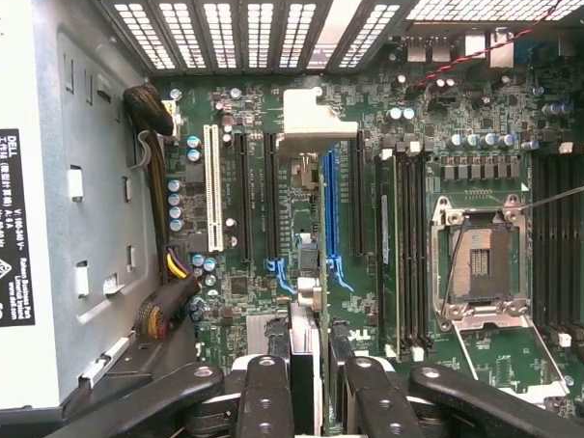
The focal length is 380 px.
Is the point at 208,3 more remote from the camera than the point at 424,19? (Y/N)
N.
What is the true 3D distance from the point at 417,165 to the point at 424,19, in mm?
Around 96mm.
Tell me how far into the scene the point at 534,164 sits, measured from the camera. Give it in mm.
Around 292mm.
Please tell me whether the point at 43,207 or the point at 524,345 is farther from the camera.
The point at 524,345.
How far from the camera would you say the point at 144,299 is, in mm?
Around 228mm.
